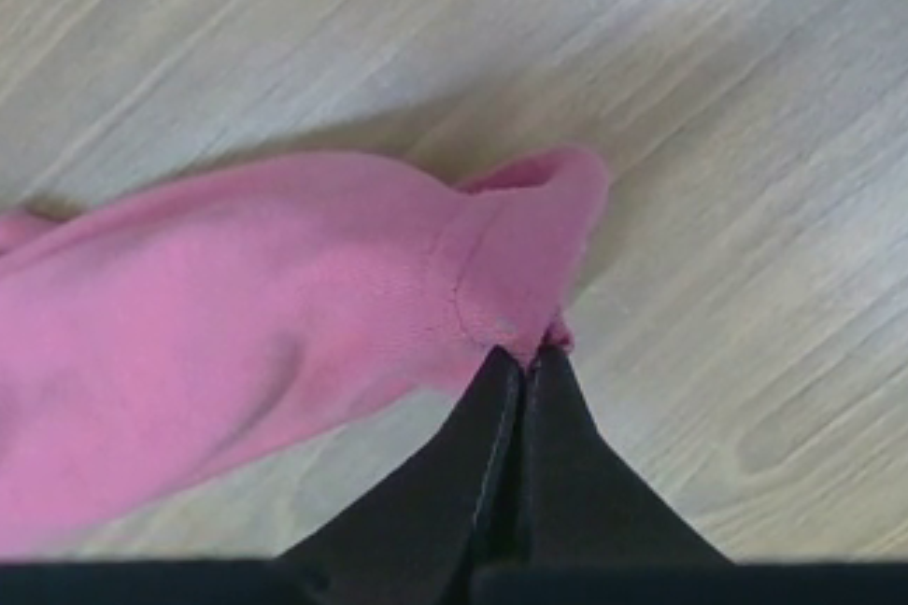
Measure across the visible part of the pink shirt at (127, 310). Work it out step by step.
Physical size ≈ 8.8 cm
Opposite edges: (114, 207), (151, 498)
Size in the image = √((151 - 114)² + (498 - 207)²) = 293 px
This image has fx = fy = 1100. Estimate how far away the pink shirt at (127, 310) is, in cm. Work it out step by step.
Depth = focal length · physical size / size in the image = 1100 · 8.8 / 293 = 33.0 cm
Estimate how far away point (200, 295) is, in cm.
31.5
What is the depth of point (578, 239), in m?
0.309
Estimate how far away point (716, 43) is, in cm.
30.0
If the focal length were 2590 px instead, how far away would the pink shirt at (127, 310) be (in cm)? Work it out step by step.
Depth = focal length · physical size / size in the image = 2590 · 8.8 / 293 = 77.8 cm
